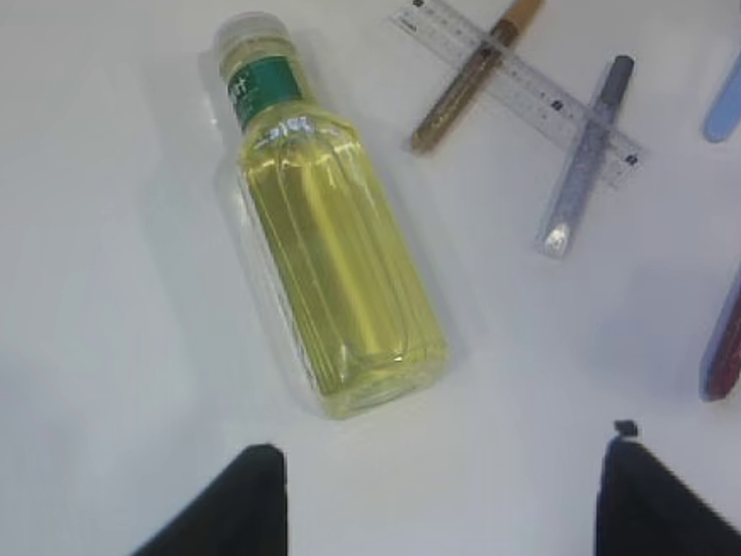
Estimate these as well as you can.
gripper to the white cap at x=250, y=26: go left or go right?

left

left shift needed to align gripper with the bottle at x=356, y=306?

yes

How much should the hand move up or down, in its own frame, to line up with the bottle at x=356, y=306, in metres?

down 0.066 m

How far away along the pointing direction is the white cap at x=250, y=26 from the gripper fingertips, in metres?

around 0.333 m

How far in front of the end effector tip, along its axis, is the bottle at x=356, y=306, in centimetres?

around 22.7 cm

